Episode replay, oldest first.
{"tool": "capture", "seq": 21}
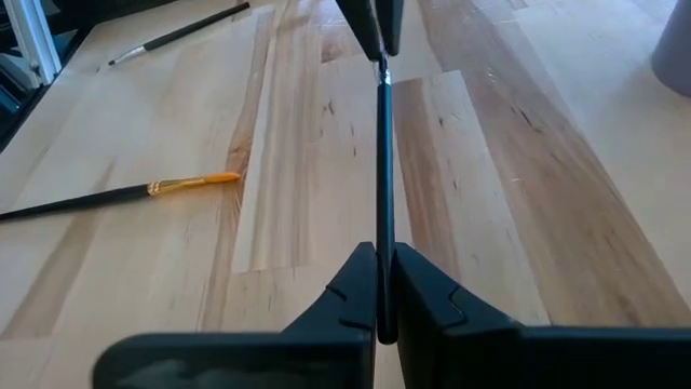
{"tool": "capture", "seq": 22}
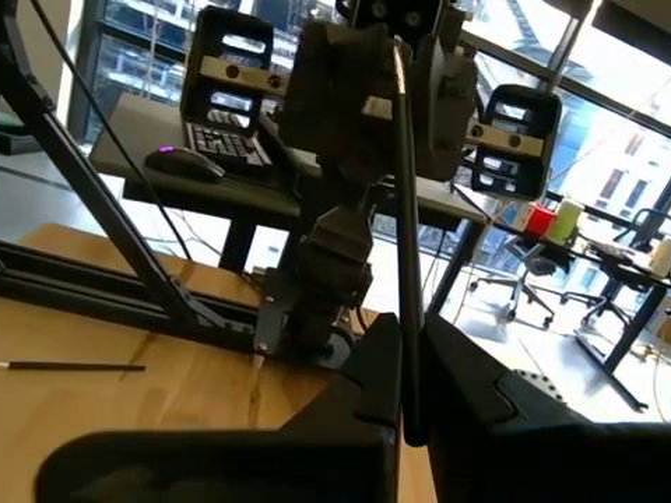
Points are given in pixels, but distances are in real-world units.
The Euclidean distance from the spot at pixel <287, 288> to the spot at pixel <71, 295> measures 0.25 m.
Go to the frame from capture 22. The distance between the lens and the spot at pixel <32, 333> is 0.44 m.
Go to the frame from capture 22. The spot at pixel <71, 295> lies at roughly 0.49 m from the camera.
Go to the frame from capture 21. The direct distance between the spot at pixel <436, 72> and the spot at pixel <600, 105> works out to 0.09 m.
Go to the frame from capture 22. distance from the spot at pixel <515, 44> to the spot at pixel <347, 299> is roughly 3.45 m
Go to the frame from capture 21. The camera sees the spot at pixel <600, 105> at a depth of 0.17 m.
